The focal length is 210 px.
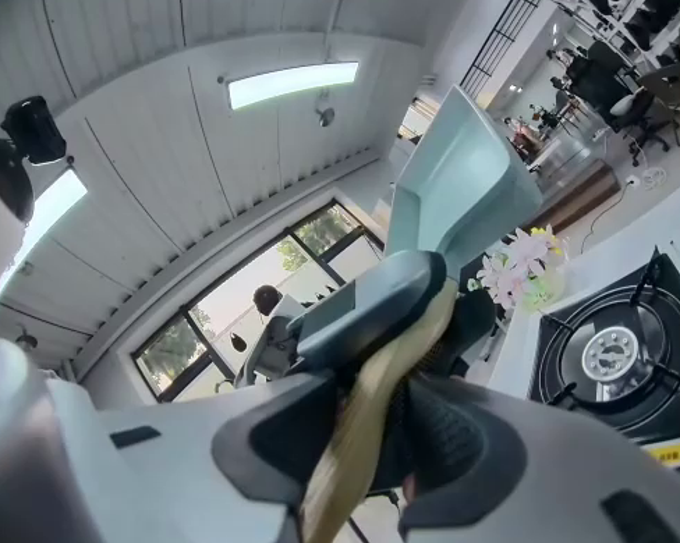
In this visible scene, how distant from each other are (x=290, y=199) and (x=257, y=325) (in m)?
1.673

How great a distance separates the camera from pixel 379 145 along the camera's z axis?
333.4 centimetres

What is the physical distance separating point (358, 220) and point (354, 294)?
3.283 m

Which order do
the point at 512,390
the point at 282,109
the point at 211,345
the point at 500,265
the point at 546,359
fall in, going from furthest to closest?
the point at 211,345 > the point at 282,109 > the point at 500,265 > the point at 512,390 > the point at 546,359

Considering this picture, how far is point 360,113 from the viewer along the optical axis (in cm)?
252.3

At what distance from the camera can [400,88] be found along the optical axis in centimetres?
236.1

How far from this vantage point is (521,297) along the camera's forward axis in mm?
318

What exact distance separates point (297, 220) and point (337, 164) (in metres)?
1.116

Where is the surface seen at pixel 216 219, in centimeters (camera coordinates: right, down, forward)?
(-142.7, -59.1, 227.6)

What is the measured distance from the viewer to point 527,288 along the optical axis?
1.003 feet

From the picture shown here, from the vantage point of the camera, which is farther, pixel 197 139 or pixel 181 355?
pixel 181 355

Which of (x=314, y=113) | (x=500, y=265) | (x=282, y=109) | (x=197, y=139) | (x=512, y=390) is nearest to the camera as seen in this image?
(x=512, y=390)

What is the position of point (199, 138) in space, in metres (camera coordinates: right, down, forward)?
(-1.177, -1.071, 1.440)

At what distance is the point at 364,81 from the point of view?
80.22 inches

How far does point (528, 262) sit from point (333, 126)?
9.427 feet

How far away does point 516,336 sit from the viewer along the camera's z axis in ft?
1.226

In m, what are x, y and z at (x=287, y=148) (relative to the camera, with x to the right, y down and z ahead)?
(-0.633, -1.415, 2.246)

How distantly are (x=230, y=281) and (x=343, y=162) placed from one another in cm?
247.5

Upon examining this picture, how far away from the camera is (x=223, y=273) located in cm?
266.0

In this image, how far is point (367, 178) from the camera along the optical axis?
326.6cm

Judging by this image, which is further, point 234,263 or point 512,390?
point 234,263

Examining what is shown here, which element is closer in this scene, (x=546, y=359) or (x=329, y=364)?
(x=329, y=364)

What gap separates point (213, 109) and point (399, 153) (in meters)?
3.293
